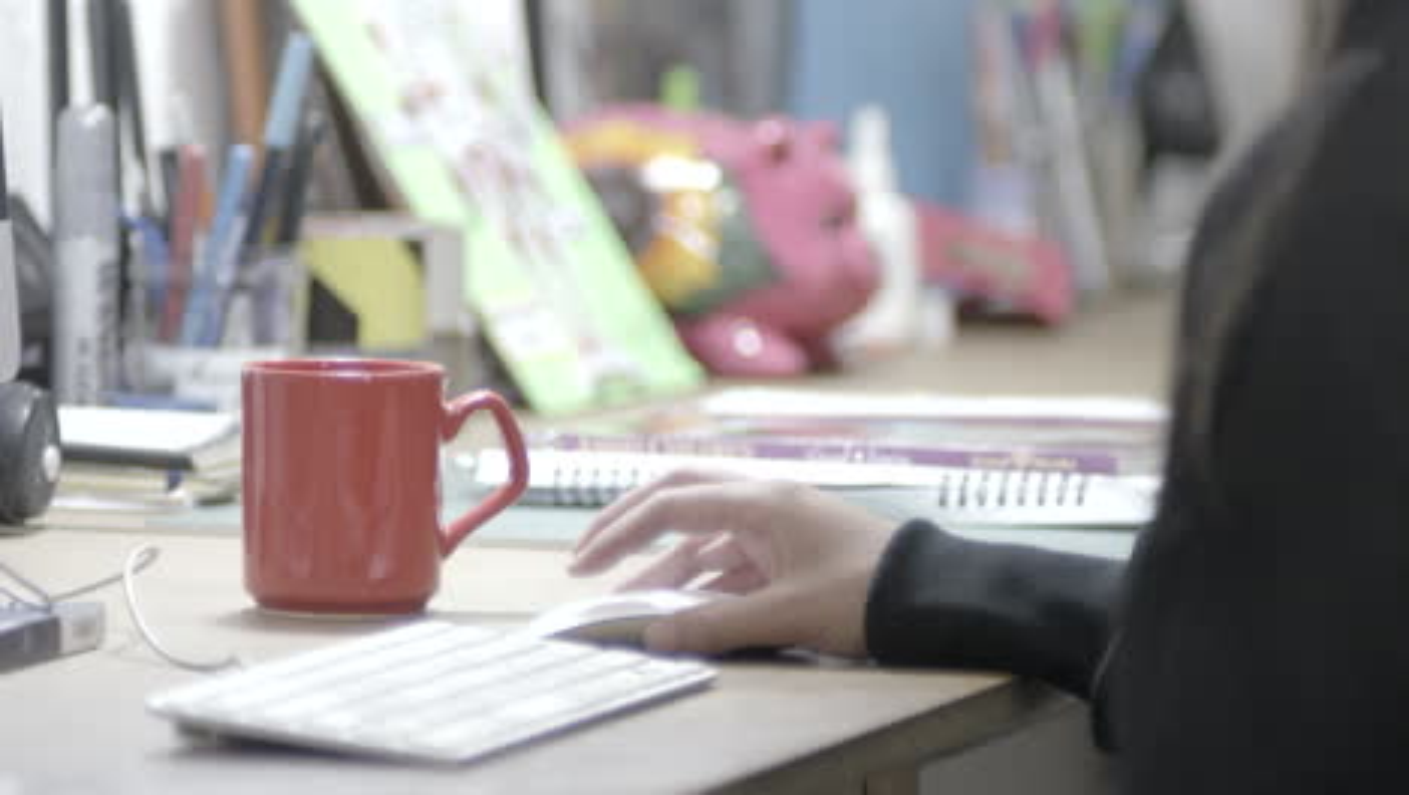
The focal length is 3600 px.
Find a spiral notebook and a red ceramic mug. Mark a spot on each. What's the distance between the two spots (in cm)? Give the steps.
Spiral notebook: at (841, 474), depth ~ 172.6 cm
Red ceramic mug: at (356, 483), depth ~ 141.4 cm
Offset in the image plane ~ 20.2 cm
Depth offset = 172.6 - 141.4 = 31.2 cm
Total distance = sqrt(offset in the image plane**2 + depth offset**2) = sqrt(20.2**2 + 31.2**2) = 37.2 cm
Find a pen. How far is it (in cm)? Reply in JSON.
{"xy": [278, 140], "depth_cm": 191.7}
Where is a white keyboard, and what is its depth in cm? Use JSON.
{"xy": [426, 694], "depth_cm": 124.5}
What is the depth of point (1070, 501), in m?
1.668
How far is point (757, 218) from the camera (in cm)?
244.4
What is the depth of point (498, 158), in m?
2.233
